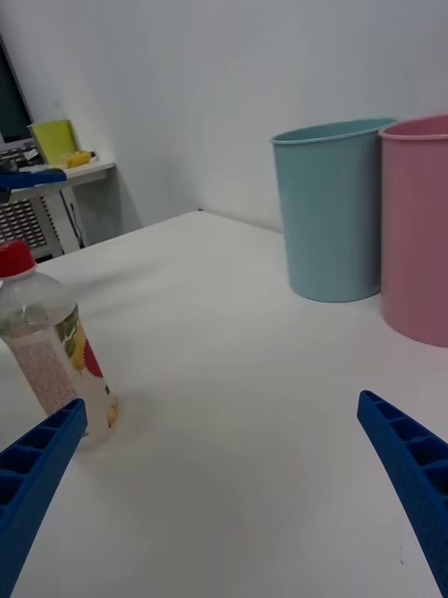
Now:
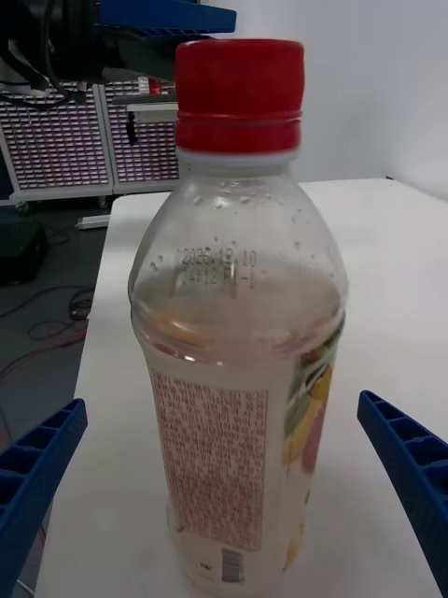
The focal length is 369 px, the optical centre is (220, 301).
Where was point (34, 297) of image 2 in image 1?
out of view
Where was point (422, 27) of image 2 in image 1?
[180, 111]
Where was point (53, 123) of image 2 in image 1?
out of view
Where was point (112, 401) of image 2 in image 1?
[17, 405]
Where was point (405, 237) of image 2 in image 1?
[200, 254]
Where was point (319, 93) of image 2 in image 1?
[137, 155]
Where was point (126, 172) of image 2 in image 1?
out of view
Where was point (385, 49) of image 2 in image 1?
[166, 124]
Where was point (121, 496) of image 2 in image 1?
hidden
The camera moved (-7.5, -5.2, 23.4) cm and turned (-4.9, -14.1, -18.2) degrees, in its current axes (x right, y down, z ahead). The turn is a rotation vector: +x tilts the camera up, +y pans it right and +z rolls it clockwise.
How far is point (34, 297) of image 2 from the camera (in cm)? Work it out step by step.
Same point in image 1: out of view, so can't triangulate
Estimated depth ≈ 202.0 cm
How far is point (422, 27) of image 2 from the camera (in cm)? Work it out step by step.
Same point in image 1: (180, 111)
Lens distortion: too large to triangulate
Estimated depth ≈ 68.0 cm
